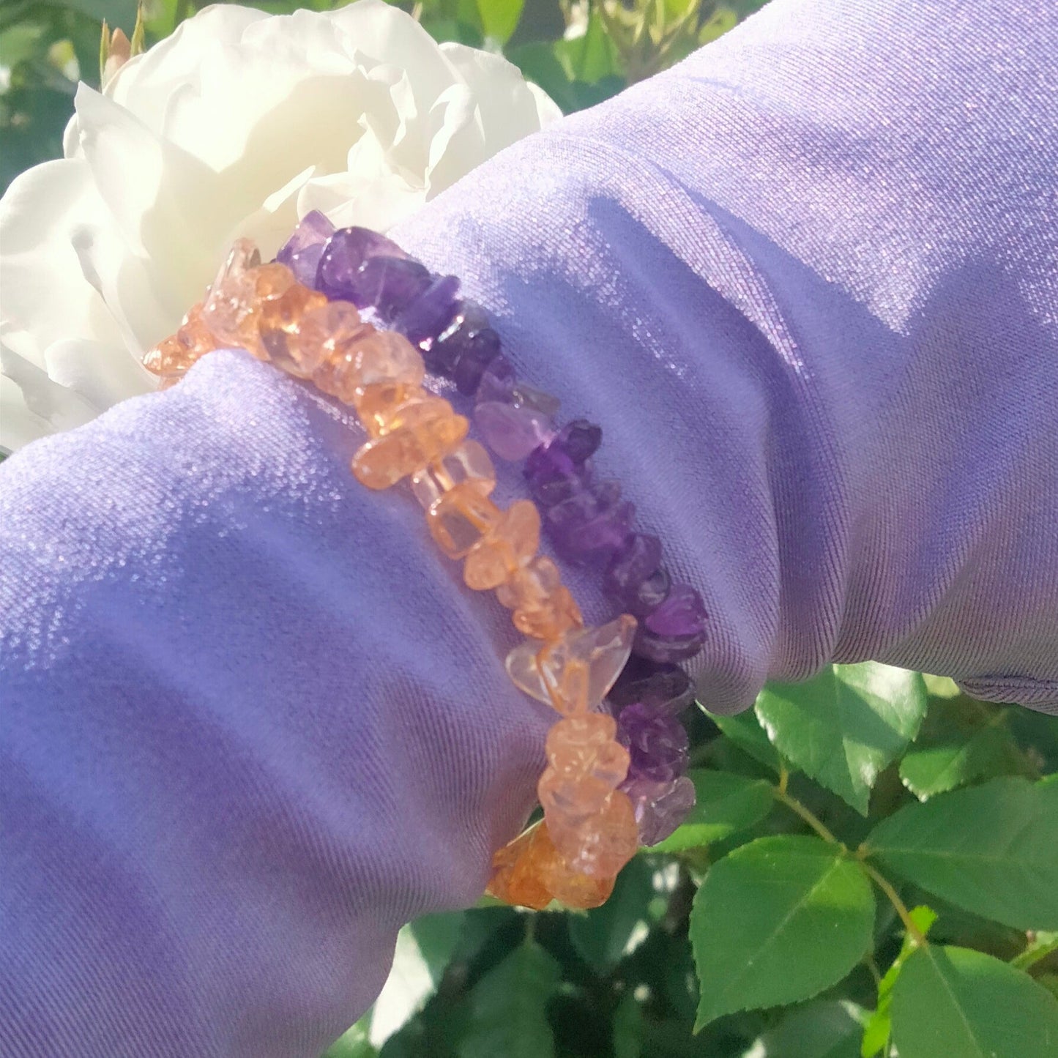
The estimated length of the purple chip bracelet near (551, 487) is seven centimetres.
